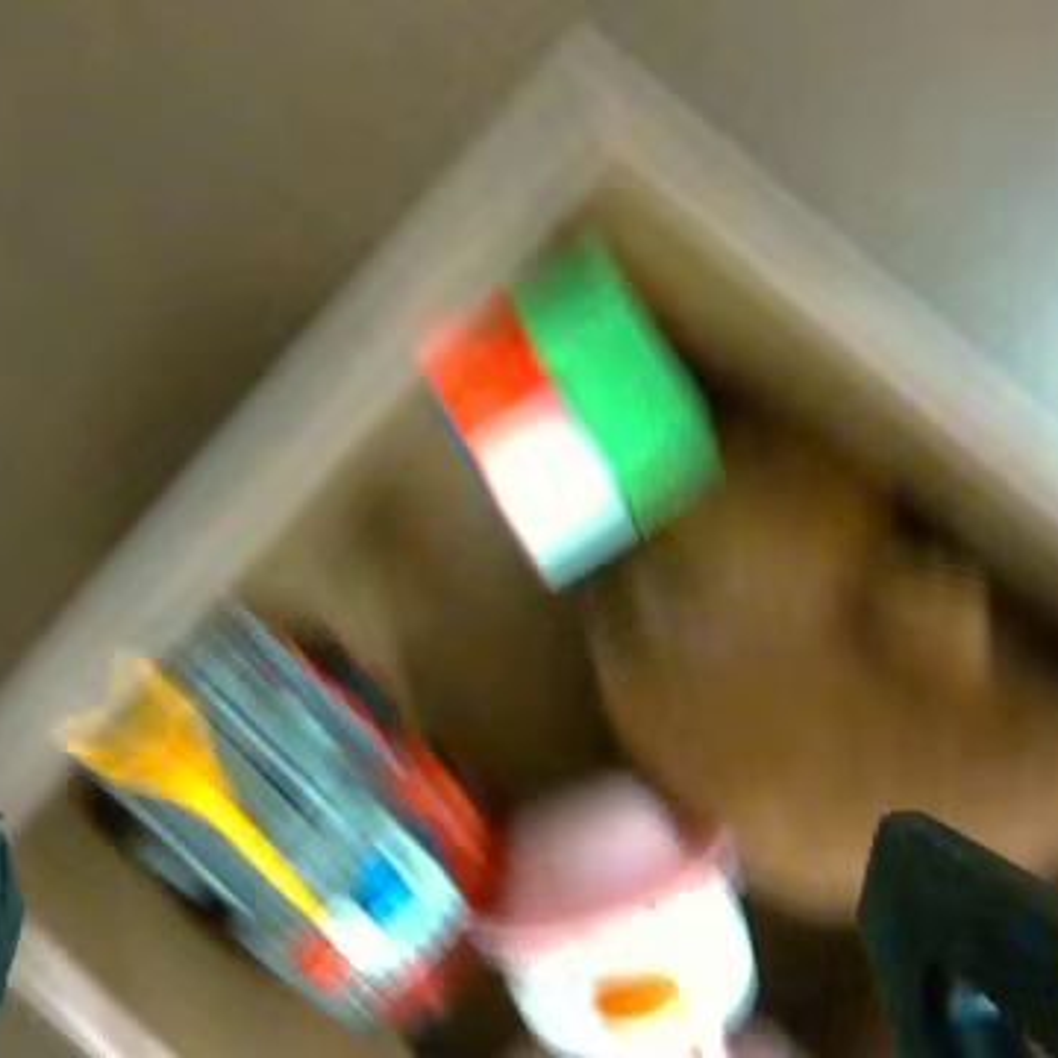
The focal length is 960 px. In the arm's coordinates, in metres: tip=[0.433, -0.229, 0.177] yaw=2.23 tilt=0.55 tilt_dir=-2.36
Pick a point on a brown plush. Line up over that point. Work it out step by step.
Brown plush: pixel (818, 692)
Going straight down, the gripper lands at: (490, 709)
Error right in the image ≈ 0.070 m
Error up in the image ≈ 0.010 m
Image right, in the arm's axes = (cos(yaw), sin(yaw)) = (cos(2.23), sin(2.23)) = (-0.612, 0.790)
Image up, in the arm's axes = (-sin(yaw), cos(yaw)) = (-0.790, -0.612)
Move = error right · image right + error up · image up = 0.070 · (-0.612, 0.790) + 0.010 · (-0.790, -0.612) = (-0.051, 0.049) m
New position = tip + move = (0.433, -0.229) + (-0.051, 0.049) = (0.382, -0.180) m
Length of the move = √((-0.051)² + 0.049²) = 0.071 m
Lined up before the move (within 0.02 m)? 0.071 ≥ 0.02, so no
